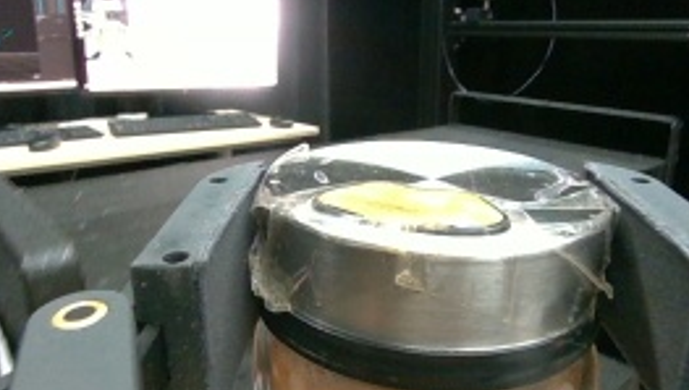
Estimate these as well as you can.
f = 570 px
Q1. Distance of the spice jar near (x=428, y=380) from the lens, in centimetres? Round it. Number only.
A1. 8

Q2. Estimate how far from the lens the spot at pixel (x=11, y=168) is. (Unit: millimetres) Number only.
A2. 1214

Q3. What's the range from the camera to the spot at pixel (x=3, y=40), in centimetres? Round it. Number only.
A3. 152

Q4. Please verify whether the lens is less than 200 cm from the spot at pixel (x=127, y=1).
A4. yes

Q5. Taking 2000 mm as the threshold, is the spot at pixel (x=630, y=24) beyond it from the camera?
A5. no

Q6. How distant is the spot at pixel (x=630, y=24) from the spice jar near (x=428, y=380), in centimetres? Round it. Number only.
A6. 118

